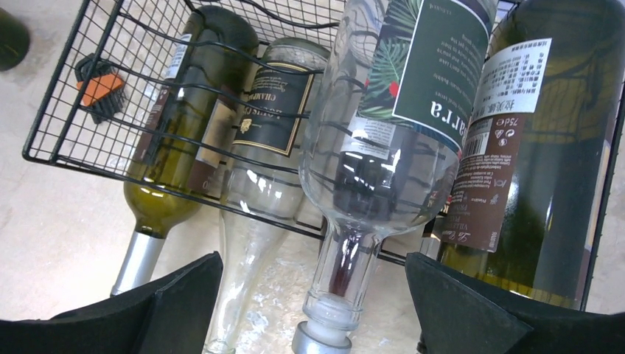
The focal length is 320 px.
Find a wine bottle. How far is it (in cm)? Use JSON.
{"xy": [385, 147], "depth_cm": 15.5}
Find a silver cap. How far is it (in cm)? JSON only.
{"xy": [302, 339], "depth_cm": 17.4}
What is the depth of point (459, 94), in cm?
16.2
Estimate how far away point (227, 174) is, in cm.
29.0
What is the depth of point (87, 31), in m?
0.388
